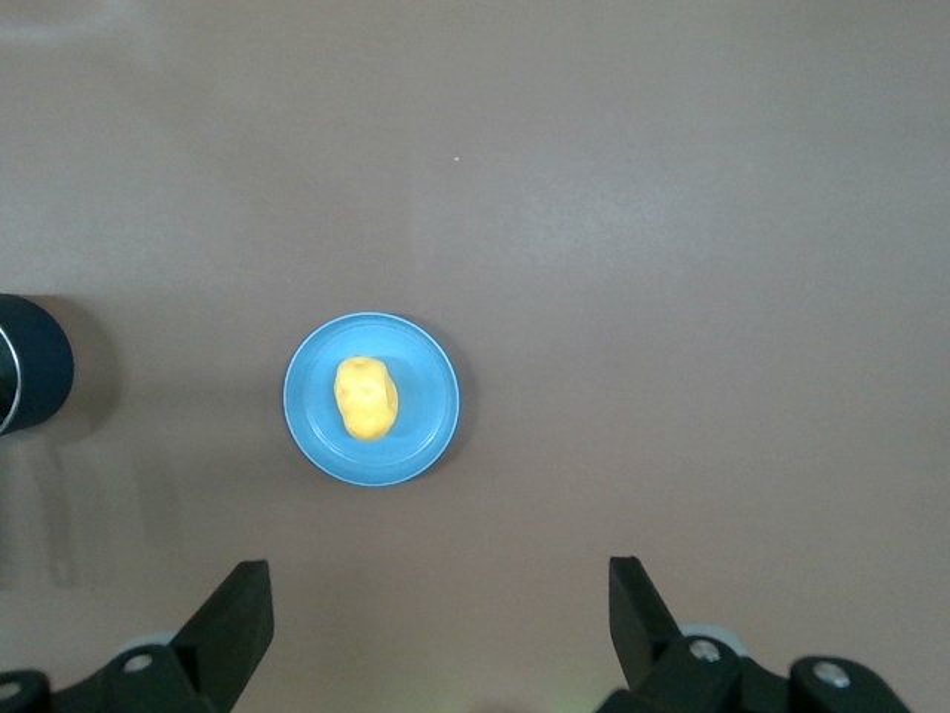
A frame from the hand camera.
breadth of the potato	6.6 centimetres.
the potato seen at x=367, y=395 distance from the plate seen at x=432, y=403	7.9 centimetres.
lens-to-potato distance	60.5 centimetres.
